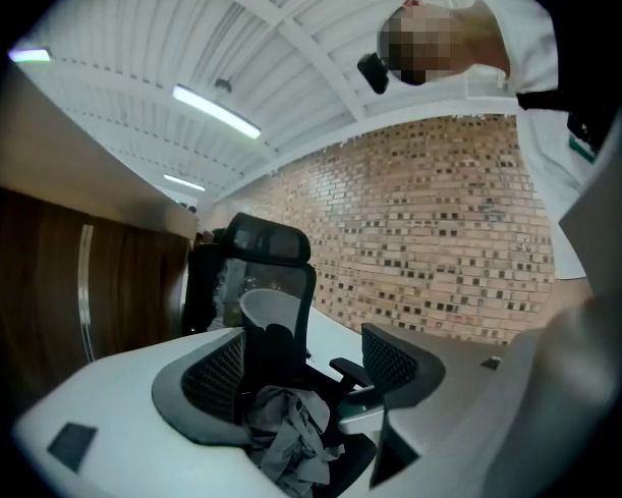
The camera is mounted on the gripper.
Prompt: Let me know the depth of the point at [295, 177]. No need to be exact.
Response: approx. 200 centimetres

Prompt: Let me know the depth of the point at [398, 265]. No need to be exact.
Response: approx. 103 centimetres

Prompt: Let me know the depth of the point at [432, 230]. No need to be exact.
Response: approx. 91 centimetres

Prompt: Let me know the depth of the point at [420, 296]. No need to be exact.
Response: approx. 88 centimetres

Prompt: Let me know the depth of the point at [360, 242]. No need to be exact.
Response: approx. 125 centimetres

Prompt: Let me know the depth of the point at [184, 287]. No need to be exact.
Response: approx. 42 centimetres

